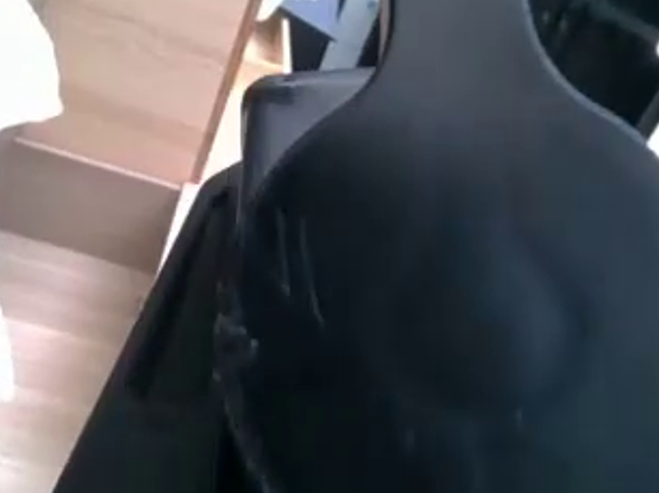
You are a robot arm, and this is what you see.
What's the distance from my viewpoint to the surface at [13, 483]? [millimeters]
666 millimeters

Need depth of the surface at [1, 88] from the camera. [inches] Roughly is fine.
19 inches

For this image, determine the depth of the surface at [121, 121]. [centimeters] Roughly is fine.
95 centimeters

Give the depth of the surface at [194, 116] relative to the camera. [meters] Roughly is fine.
0.96 meters

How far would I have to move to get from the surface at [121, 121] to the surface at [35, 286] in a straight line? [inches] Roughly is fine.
10 inches

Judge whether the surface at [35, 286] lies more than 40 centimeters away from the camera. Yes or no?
yes

